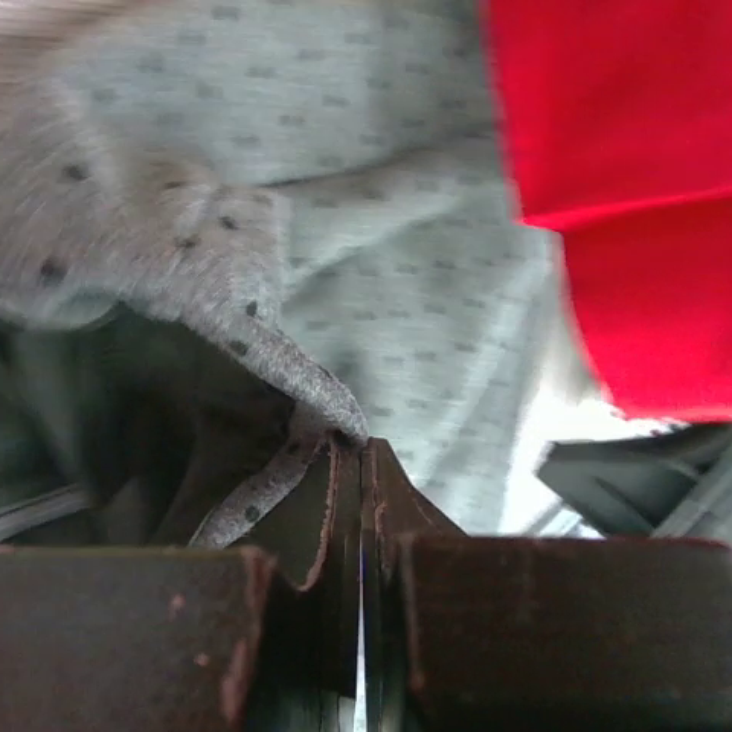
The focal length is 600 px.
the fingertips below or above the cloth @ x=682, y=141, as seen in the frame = below
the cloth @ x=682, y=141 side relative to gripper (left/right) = right
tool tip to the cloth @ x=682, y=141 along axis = 8.0 centimeters
